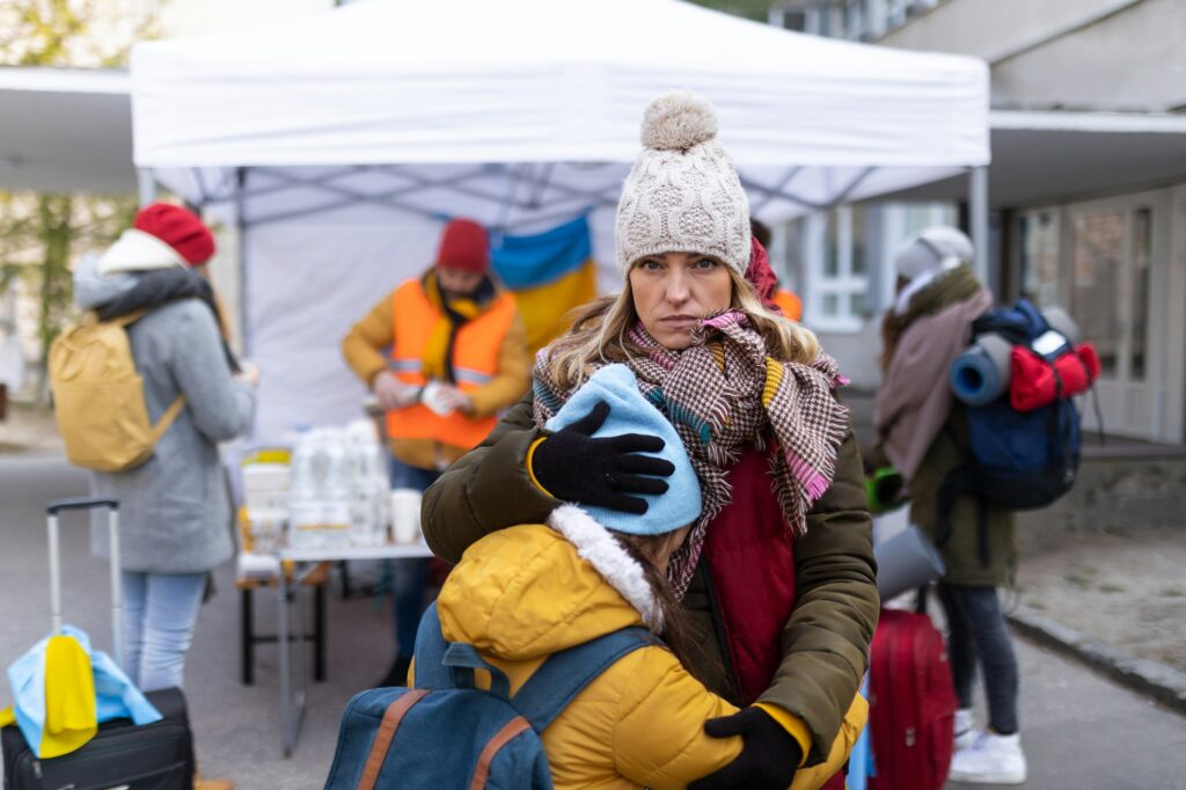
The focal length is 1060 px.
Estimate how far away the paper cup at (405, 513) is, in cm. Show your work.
Edges: (405, 489), (405, 544)
True size ≈ 21.1 cm
Size in the image = 544 - 489 = 55 px
Depth = focal length * true size / size in the image = 1060 * 21.1 / 55 = 406.7 cm
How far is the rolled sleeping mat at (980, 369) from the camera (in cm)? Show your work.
Edges: (981, 335), (981, 406)
True size ≈ 23.1 cm
Size in the image = 406 - 335 = 71 px
Depth = focal length * true size / size in the image = 1060 * 23.1 / 71 = 344.9 cm
